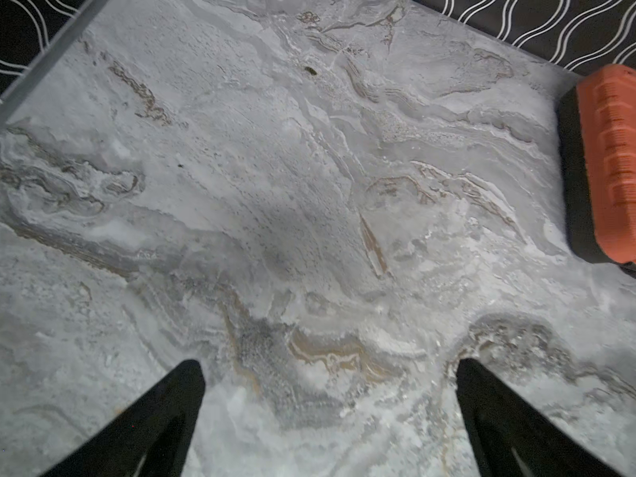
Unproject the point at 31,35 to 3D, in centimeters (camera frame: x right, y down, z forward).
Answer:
(-25.6, -17.1, 24.3)

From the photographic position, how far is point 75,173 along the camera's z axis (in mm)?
202

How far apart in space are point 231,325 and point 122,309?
2.75 inches

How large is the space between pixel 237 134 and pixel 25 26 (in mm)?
213

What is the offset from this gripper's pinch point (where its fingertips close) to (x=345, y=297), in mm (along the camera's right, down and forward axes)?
(16, -5, 108)

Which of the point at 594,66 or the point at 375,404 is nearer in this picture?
the point at 375,404

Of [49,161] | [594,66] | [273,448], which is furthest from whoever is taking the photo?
[594,66]

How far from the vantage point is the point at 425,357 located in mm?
202

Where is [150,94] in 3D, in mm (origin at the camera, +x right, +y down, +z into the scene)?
(-140, -113, 226)

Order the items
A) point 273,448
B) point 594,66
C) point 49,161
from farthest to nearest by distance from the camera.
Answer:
point 594,66 → point 49,161 → point 273,448

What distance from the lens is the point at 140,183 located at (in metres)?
0.21

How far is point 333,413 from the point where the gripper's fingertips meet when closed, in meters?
0.11

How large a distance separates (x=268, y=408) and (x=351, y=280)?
0.319 ft

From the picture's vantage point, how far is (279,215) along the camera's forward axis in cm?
21.5

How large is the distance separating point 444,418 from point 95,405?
22.5 cm

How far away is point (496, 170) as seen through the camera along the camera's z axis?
258mm

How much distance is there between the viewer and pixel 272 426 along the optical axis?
0.18 meters

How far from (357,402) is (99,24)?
36.2cm

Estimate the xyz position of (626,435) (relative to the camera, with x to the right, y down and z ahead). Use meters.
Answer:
(0.247, 0.148, 0.207)

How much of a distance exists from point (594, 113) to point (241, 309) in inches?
14.21

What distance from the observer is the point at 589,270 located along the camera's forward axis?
9.56 inches

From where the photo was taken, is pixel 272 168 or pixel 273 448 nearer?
pixel 273 448

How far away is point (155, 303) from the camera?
0.19m

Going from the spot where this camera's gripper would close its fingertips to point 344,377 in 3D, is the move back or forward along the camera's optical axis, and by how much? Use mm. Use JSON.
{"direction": "forward", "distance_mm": 94}

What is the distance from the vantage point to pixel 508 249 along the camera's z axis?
236mm

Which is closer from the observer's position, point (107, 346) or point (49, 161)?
point (107, 346)

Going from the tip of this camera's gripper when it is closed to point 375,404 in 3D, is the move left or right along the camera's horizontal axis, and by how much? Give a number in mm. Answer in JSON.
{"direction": "right", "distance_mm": 35}
